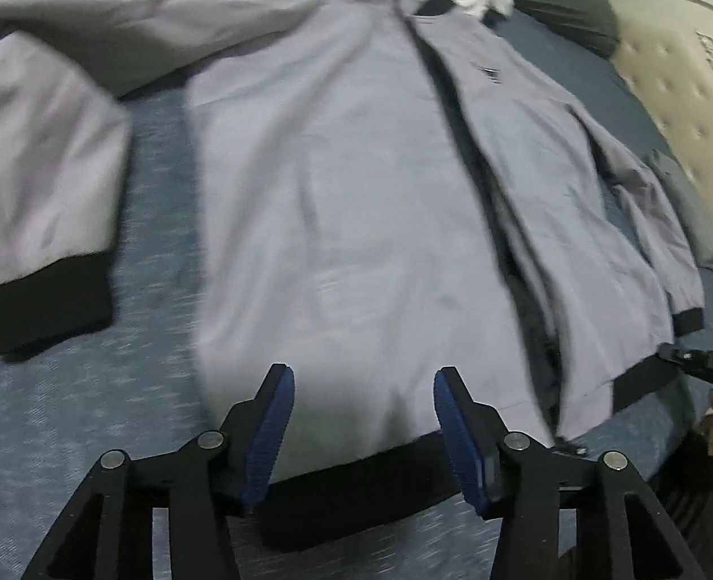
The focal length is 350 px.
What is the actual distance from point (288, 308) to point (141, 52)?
8.17 inches

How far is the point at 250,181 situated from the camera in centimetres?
20.3

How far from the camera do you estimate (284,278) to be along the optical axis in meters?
0.190

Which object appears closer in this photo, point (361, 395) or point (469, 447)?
point (469, 447)

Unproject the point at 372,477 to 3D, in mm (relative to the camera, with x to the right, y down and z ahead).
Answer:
(8, 101, 167)

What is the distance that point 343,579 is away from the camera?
0.484 ft

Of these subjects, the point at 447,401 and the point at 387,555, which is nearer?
the point at 447,401

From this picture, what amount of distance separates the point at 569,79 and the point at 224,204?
2.694 feet

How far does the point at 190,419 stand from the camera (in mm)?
163

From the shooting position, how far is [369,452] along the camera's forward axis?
17.2 centimetres

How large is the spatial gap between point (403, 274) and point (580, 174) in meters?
0.344

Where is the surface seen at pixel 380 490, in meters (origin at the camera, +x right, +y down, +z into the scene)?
(0.013, 0.109, 0.166)

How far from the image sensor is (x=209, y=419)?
167mm

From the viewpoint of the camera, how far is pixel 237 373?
158 mm

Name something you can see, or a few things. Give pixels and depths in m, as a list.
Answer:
- light grey zip jacket (350, 188): 0.237 m

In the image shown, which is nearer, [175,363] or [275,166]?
[175,363]

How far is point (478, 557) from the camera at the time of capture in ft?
0.576

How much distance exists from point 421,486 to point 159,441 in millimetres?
145
